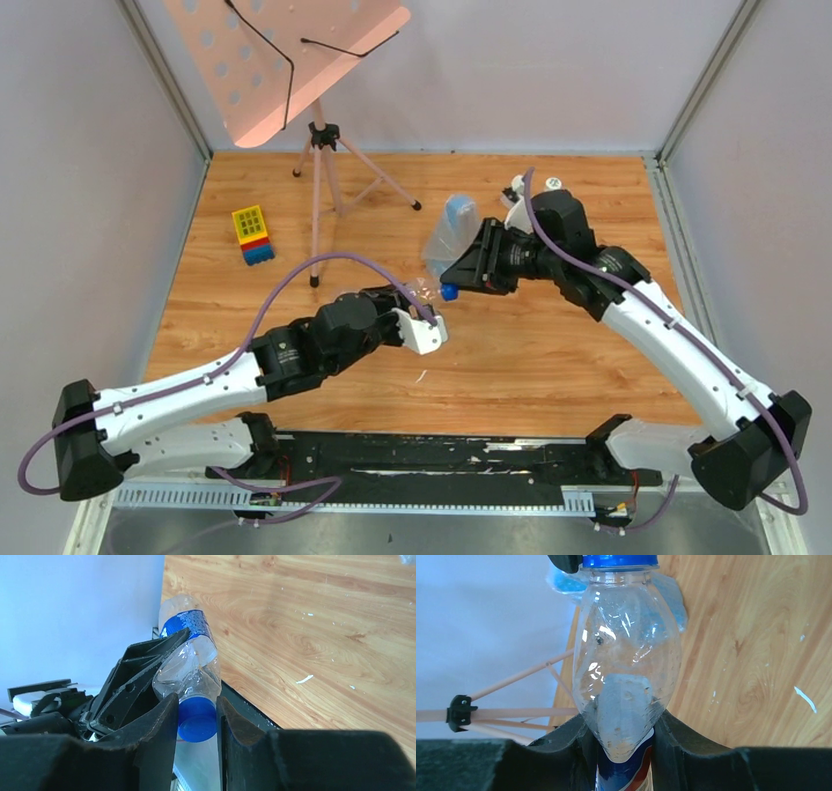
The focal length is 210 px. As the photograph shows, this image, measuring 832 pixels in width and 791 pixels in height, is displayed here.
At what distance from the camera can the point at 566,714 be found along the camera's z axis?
0.487 m

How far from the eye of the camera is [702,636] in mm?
336

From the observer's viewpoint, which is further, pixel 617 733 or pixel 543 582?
pixel 543 582

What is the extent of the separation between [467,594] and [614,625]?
0.591 meters

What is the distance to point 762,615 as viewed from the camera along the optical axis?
277 mm

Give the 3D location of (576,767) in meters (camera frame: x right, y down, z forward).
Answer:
(-0.016, 0.030, 0.067)

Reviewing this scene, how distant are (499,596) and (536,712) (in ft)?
1.073

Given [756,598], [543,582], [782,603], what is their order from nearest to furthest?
[782,603] < [756,598] < [543,582]

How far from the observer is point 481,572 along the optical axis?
50.2cm

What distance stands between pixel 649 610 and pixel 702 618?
29.1 cm

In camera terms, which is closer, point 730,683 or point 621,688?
point 621,688

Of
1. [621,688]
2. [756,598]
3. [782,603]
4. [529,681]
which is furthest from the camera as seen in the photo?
[529,681]

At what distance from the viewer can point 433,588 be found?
46.0 centimetres

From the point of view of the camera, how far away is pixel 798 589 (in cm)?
25.2

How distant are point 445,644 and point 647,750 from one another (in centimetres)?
60.9

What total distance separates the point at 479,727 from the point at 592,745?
0.339 m

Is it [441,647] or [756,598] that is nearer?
[756,598]

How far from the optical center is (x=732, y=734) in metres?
0.293

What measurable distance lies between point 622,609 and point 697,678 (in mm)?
285

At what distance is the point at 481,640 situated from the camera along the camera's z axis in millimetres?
544

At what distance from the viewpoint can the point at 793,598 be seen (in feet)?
0.835

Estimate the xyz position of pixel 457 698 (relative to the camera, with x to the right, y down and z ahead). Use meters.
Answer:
(-0.281, 0.037, 0.346)

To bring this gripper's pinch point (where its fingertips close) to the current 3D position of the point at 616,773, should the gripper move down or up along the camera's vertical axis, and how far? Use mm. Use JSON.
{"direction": "down", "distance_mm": 29}

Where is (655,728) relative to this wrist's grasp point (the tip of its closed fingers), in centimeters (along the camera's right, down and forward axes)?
(1.5, 0.9, -4.6)

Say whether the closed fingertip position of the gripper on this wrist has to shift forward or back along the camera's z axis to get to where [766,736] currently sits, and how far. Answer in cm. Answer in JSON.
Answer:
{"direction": "forward", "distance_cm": 11.4}

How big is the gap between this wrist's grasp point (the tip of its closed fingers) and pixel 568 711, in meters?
0.373

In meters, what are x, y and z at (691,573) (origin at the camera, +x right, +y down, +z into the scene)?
(0.109, -0.174, 0.361)
